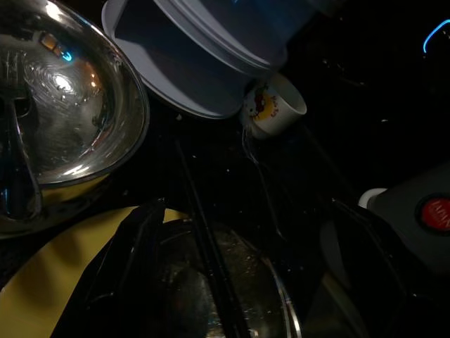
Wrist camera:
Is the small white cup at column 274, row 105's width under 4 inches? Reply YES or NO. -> YES
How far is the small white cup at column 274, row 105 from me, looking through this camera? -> 0.380 metres
